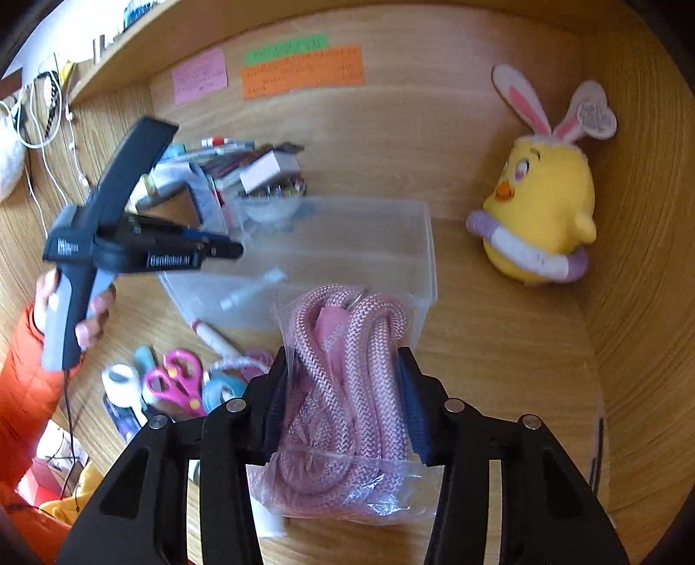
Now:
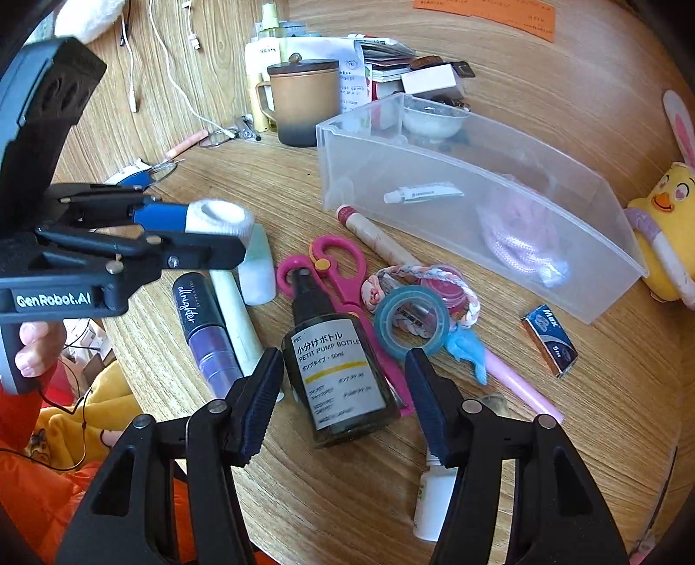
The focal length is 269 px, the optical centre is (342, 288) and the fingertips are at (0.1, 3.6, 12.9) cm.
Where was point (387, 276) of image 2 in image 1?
[214, 371]
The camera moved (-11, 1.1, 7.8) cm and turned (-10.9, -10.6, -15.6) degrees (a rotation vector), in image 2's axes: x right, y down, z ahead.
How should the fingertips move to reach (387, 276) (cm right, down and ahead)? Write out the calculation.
Match in image 1: (214, 371)
Lens distortion: too large to triangulate
Estimated depth ≈ 16.2 cm
Right of the camera = (x − centre x) × depth ÷ focal length = (387 − 342) × 16.2 ÷ 269 = 2.7 cm
Down from the camera = (y − centre y) × depth ÷ focal length = (276 − 288) × 16.2 ÷ 269 = -0.7 cm
Offset = (right, down, depth) − fingertips = (2.7, -0.7, 16.2) − (0.1, 3.6, 12.9) = (2.6, -4.3, 3.3) cm
Would the fingertips close on that exact spot? no
